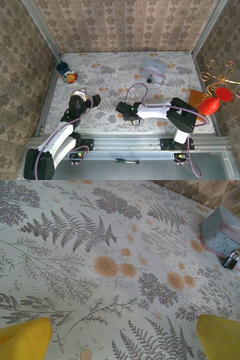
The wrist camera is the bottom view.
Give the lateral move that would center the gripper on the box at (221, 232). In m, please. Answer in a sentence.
The lateral shift required before the jaws line up with the box at (221, 232) is 0.257 meters to the right.
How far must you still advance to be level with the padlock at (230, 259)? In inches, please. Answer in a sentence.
The gripper's remaining advance to be level with the padlock at (230, 259) is 11.9 inches.
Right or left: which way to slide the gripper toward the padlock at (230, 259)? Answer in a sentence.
To center on the padlock at (230, 259), the arm must translate right.
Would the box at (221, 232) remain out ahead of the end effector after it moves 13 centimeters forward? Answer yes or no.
yes
